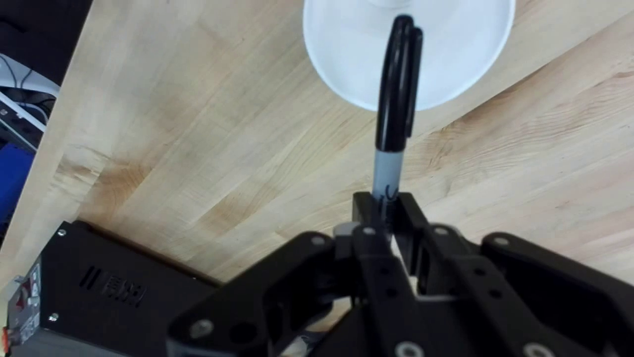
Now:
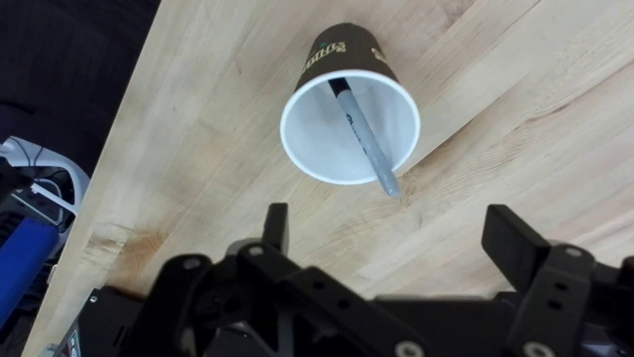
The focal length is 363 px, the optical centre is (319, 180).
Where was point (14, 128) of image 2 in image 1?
[3, 44]
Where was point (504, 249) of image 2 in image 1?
on the gripper
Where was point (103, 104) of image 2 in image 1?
hidden
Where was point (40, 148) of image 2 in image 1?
[29, 71]
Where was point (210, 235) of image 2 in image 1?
[199, 175]
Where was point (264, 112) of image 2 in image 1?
[283, 19]
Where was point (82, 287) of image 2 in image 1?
[51, 219]
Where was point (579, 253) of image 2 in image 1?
on the gripper
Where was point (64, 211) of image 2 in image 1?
hidden
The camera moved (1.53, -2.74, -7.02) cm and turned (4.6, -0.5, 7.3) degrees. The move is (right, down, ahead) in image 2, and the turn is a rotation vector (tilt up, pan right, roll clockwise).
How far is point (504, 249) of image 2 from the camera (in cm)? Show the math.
Match in image 1: it moves with the camera, so can't triangulate
Depth by eye ~ 14.3 cm
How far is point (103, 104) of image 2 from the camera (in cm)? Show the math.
Match in image 1: hidden, so can't triangulate
Depth by eye ~ 138.4 cm
